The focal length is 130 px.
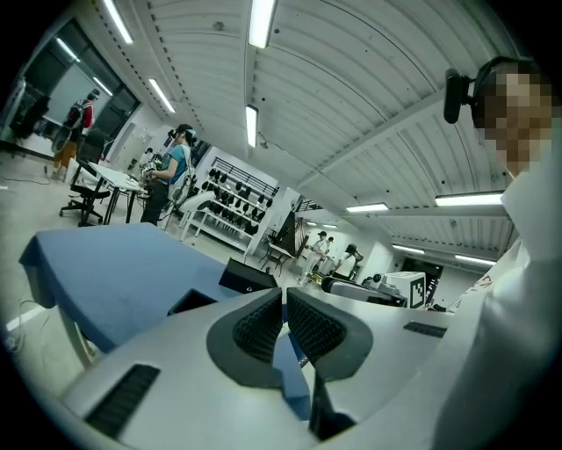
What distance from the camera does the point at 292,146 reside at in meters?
2.718

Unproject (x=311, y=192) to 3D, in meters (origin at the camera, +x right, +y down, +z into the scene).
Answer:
(1.002, -1.052, 4.333)

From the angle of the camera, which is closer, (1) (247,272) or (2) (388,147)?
(1) (247,272)

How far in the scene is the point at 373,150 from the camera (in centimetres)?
169.3

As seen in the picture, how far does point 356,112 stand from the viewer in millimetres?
1285

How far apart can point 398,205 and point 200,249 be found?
173.55 inches

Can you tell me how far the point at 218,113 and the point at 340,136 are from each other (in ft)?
9.423

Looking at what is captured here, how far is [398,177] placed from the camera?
183.2cm

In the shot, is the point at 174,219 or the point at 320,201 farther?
the point at 320,201

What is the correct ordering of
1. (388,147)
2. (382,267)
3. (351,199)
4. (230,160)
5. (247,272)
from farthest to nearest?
(230,160) > (382,267) > (351,199) > (388,147) > (247,272)

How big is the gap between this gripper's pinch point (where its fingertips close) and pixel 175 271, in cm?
49.7

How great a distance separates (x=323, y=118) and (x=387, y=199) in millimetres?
2297

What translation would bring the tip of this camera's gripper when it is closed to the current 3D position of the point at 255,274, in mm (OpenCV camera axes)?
(-125, 179, 472)

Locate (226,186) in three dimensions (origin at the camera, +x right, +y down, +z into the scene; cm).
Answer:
(-146.3, -100.6, 334.4)

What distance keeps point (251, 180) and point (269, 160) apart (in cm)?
146.0

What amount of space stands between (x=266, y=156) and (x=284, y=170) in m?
0.687

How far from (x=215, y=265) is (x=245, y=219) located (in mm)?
3083

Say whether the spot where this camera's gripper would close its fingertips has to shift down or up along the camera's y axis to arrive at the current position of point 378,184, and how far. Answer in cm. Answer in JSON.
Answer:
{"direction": "up", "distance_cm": 89.2}

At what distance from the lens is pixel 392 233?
150.59 inches

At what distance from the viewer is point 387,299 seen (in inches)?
5.87

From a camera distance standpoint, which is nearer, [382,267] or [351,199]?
[351,199]

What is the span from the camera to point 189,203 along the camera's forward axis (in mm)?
1222

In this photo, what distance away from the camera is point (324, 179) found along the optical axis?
331.9 cm

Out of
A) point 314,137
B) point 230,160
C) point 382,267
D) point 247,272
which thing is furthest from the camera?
point 230,160

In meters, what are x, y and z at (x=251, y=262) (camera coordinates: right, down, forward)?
(-0.768, 0.984, 3.290)

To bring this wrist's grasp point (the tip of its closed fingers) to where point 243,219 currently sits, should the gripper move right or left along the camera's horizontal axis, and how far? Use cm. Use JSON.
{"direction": "left", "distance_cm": 105.1}

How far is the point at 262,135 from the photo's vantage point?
2803 mm
